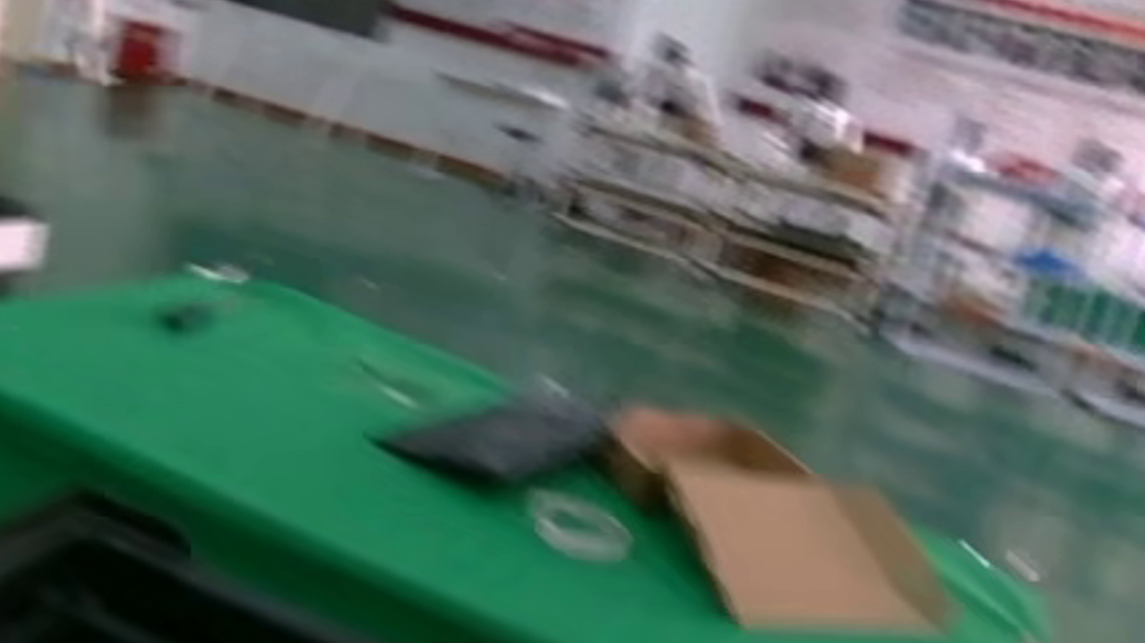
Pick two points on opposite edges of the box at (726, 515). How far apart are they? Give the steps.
True size ≈ 38.1 cm
Endpoints: (609, 455), (942, 626)
Apparent size = √((942 − 609)² + (626 − 455)²) = 374 px
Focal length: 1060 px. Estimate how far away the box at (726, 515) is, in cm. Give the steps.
Depth = focal length × true size / apparent size = 1060 × 38.1 / 374 = 108.0 cm
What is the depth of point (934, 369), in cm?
629.9
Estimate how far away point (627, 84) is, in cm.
720.8
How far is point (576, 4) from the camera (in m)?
7.317
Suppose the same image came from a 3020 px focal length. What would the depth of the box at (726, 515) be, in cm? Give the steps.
Depth = focal length × true size / apparent size = 3020 × 38.1 / 374 = 307.7 cm
